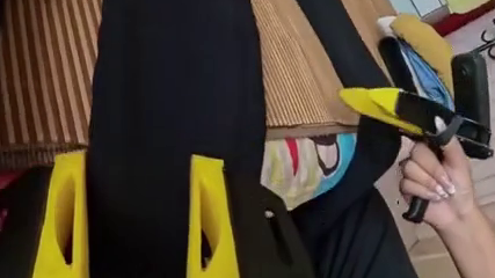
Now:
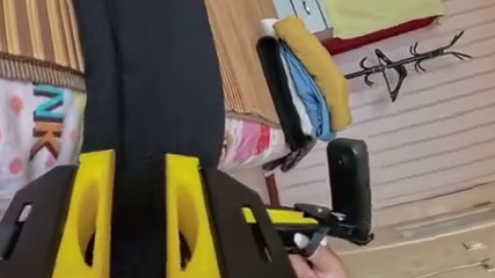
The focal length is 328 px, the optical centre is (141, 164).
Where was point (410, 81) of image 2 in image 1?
out of view
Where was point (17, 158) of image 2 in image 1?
hidden
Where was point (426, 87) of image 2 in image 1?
out of view
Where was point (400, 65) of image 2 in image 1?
out of view
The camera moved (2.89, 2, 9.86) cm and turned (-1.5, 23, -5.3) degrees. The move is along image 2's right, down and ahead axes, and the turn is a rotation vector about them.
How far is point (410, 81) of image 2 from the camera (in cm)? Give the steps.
Match in image 1: out of view, so can't triangulate
Estimated depth ≈ 184.7 cm
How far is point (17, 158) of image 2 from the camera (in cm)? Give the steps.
Match in image 1: hidden, so can't triangulate
Estimated depth ≈ 15.8 cm
